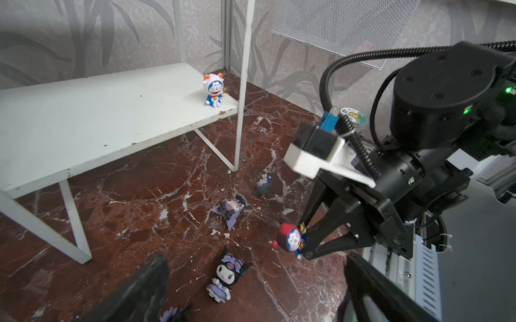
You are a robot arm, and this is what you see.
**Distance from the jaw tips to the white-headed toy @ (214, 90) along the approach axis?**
Approximately 236 millimetres.

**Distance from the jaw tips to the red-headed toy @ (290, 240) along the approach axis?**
Approximately 86 millimetres.

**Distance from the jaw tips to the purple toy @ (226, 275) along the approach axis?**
Approximately 103 millimetres.

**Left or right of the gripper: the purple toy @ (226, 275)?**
Left.

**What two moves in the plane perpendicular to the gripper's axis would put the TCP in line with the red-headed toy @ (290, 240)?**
41 millimetres to the right and 84 millimetres down.

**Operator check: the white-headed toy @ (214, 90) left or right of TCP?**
Left.

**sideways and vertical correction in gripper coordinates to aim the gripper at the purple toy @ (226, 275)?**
42 millimetres to the left and 169 millimetres down.

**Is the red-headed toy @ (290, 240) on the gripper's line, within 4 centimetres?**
Nope.

